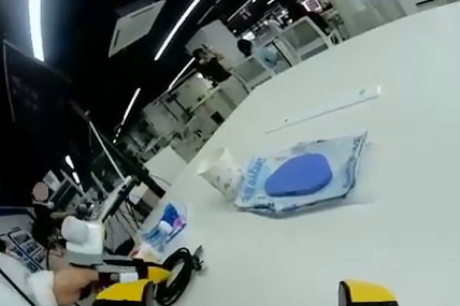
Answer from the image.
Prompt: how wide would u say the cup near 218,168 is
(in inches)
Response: 2.4 inches

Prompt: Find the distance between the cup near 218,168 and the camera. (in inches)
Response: 14.9 inches

